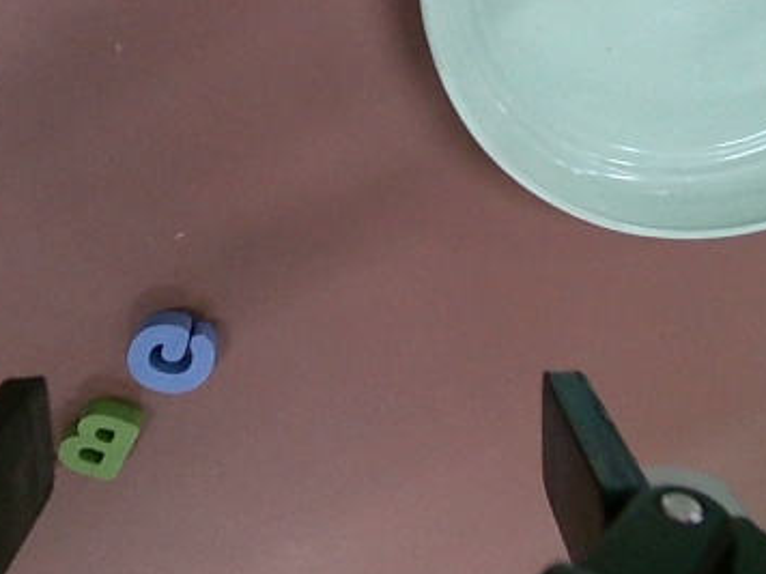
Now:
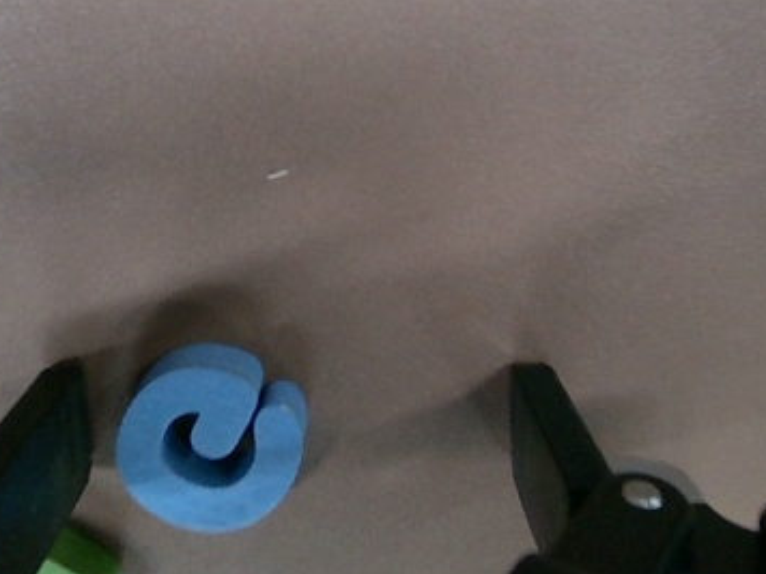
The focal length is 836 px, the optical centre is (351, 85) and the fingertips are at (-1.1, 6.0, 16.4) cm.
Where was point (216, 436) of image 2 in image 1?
[173, 352]
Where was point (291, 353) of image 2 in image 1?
[203, 309]
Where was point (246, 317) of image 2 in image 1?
[178, 295]
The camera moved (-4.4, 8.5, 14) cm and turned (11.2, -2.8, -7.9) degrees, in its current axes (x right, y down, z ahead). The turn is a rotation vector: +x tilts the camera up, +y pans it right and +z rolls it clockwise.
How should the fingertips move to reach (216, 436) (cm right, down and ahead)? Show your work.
Match in image 1: (173, 352)
Lens distortion: small
Without the rotation = (173, 352) rotated by (-11.2, 2.8, 7.9) degrees = (153, 515)
Parallax in y = 515 - 436 = 79 px
Pixels from centre = 515 - 85 = 430 px
Depth = (focal length * move down - pixels from centre * move ahead) / parallax = (836 * 8.5 - 430 * 14) / 79 = (7106 - 6020) / 79 = 1086 / 79 = 13.7 cm
Right of the camera = (x - centre x) * depth / focal length = (216 - 351) * 13.7 / 836 = -2.2 cm
Down from the camera = (y - centre y) * depth / focal length = (436 - 85) * 13.7 / 836 = 5.8 cm
Offset = (right, down, depth) - fingertips = (-2.2, 5.8, 13.7) - (-1.1, 6.0, 16.4) = (-1.1, -0.2, -2.7) cm
Between the fingers? maybe
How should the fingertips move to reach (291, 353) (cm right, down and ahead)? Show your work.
Match in image 1: (203, 309)
Lens distortion: small
Without the rotation = (203, 309) rotated by (-11.2, 2.8, 7.9) degrees = (193, 471)
Parallax in y = 471 - 353 = 118 px
Pixels from centre = 471 - 85 = 386 px
Depth = (focal length * move down - pixels from centre * move ahead) / parallax = (836 * 8.5 - 386 * 14) / 118 = (7106 - 5404) / 118 = 1702 / 118 = 14.4 cm
Right of the camera = (x - centre x) * depth / focal length = (291 - 351) * 14.4 / 836 = -1.0 cm
Down from the camera = (y - centre y) * depth / focal length = (353 - 85) * 14.4 / 836 = 4.6 cm
Offset = (right, down, depth) - fingertips = (-1.0, 4.6, 14.4) - (-1.1, 6.0, 16.4) = (0.1, -1.4, -2.0) cm
Between the fingers? maybe
